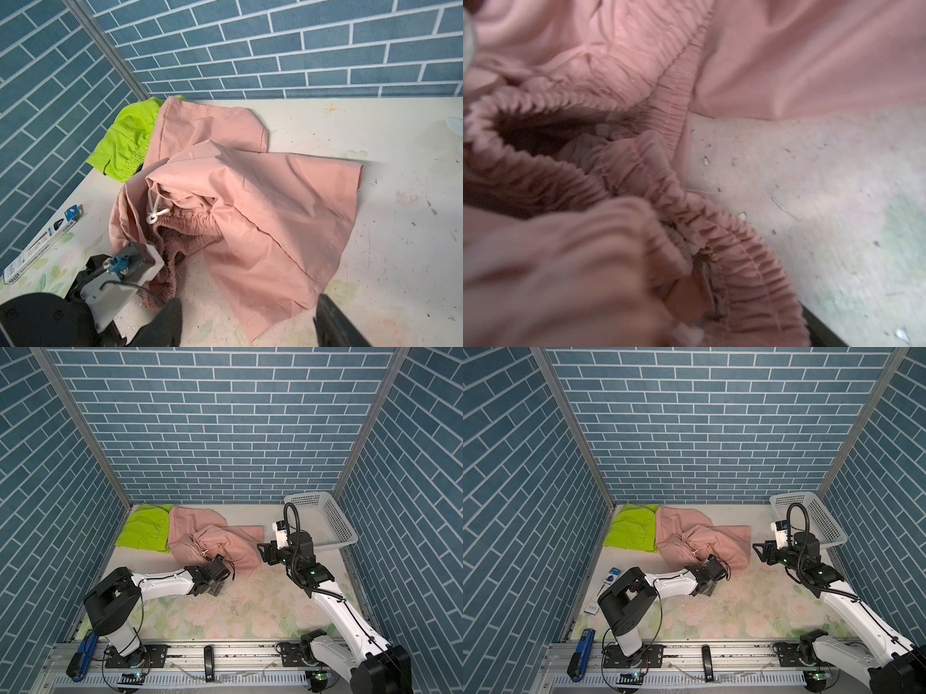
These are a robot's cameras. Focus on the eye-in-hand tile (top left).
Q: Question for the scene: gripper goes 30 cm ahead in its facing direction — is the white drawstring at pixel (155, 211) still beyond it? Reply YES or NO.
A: NO
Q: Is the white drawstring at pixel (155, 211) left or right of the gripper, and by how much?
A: 13.6 cm left
